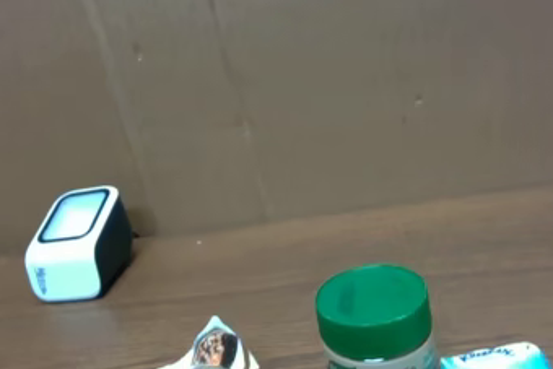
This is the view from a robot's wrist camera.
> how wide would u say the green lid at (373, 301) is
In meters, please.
0.062 meters
